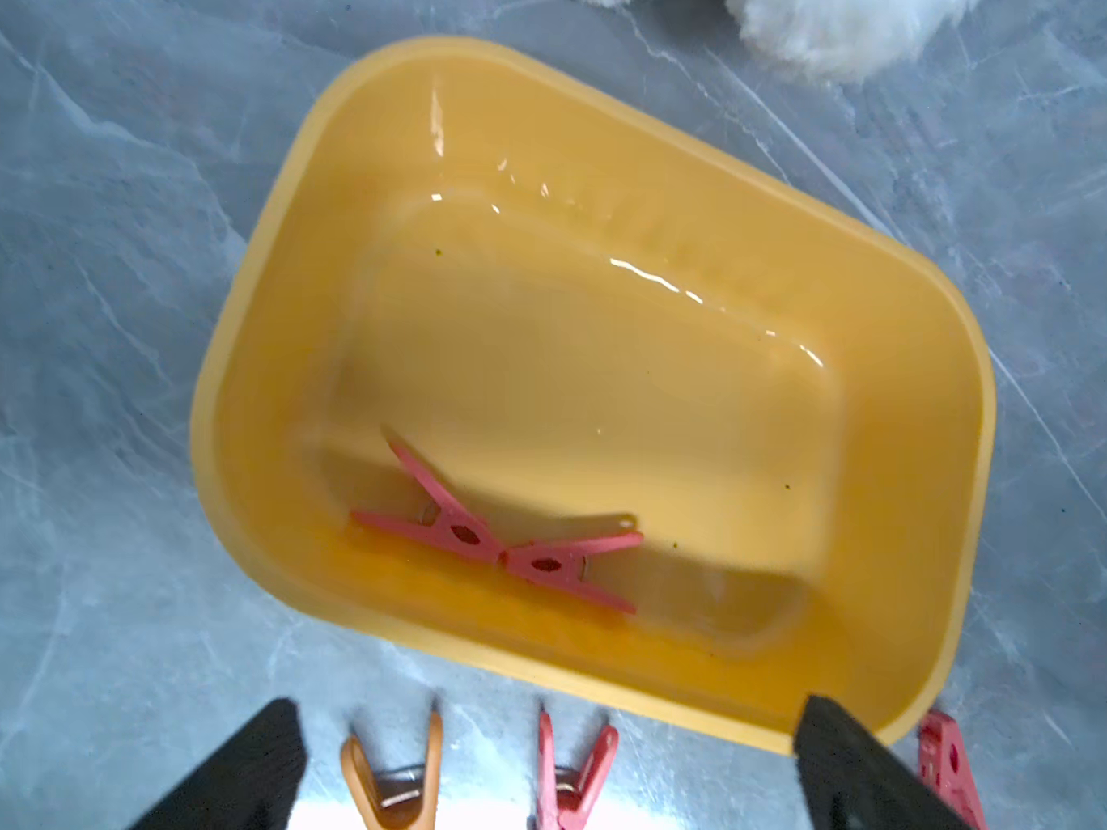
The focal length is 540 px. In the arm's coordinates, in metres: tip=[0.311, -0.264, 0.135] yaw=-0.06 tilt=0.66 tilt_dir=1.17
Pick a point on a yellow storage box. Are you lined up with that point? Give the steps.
Yellow storage box: at (246, 402)
Where the gripper would land if lowered vertically: (511, 647)
Error right in the picture ≈ -0.075 m
Error up in the picture ≈ 0.064 m
Picture right, in the arm's axes = (cos(yaw), sin(yaw)) = (cos(-0.06), sin(-0.06)) = (0.998, -0.060)
Picture up, in the arm's axes = (-sin(yaw), cos(yaw)) = (0.060, 0.998)
Move = error right × picture right + error up × picture up = -0.075 × (0.998, -0.060) + 0.064 × (0.060, 0.998) = (-0.071, 0.068) m
New position = tip + move = (0.311, -0.264) + (-0.071, 0.068) = (0.240, -0.196) m
Length of the move = √((-0.071)² + 0.068²) = 0.098 m
Lined up (within 0.02 m)? 0.098 ≥ 0.02, so no
